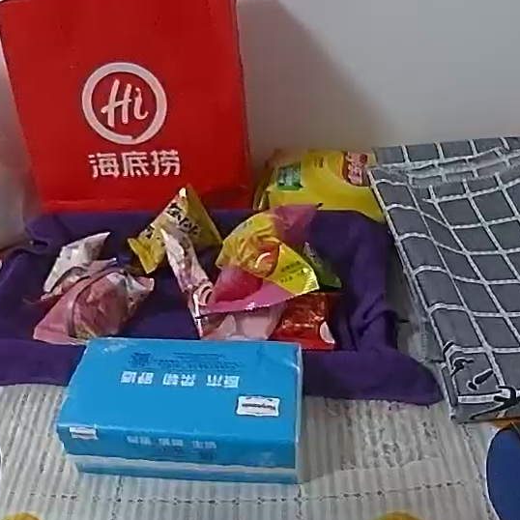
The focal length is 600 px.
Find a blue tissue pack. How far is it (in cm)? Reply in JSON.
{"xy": [148, 407], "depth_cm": 36.4}
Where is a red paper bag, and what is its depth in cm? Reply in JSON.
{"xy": [122, 67], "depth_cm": 52.8}
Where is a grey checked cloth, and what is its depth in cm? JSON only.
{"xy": [465, 206], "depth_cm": 57.7}
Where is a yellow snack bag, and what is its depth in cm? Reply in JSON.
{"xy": [326, 176], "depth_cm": 62.6}
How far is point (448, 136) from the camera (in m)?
0.686
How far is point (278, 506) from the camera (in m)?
0.360
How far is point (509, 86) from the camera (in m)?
0.646
